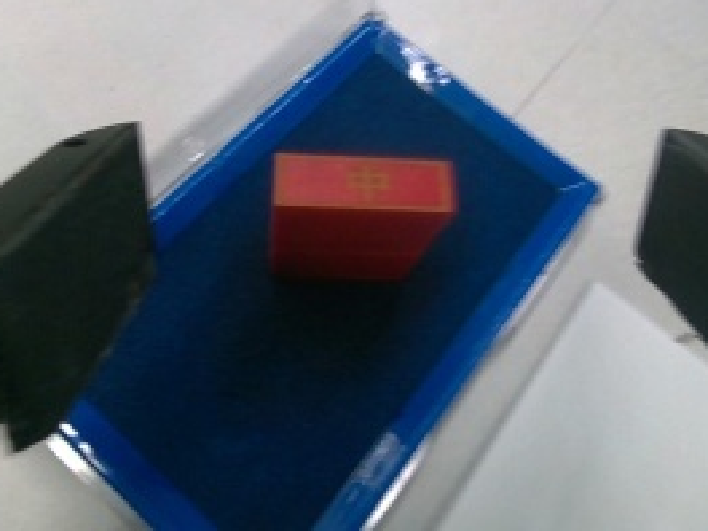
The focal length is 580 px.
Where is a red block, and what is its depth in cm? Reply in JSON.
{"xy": [363, 207], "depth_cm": 10.4}
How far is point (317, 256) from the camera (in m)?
0.126
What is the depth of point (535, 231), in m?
0.153
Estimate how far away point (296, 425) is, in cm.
12.6
